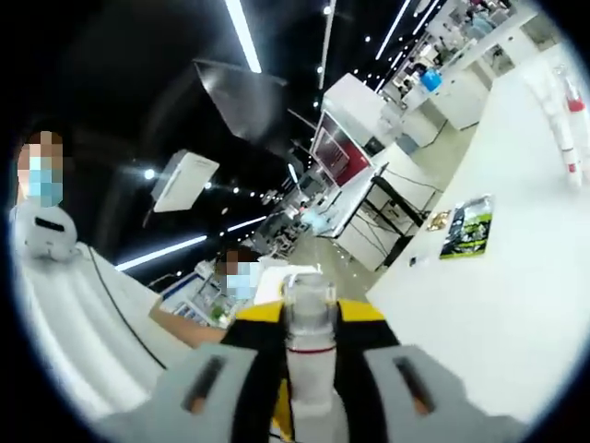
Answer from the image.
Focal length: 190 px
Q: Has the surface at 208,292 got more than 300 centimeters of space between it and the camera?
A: Yep.
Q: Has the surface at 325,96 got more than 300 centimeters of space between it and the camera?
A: Yep.
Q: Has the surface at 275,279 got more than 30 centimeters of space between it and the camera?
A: Nope.
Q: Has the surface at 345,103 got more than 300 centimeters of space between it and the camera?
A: Yep.
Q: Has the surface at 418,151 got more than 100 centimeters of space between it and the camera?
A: Yep.
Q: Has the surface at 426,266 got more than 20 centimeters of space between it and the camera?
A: Yep.
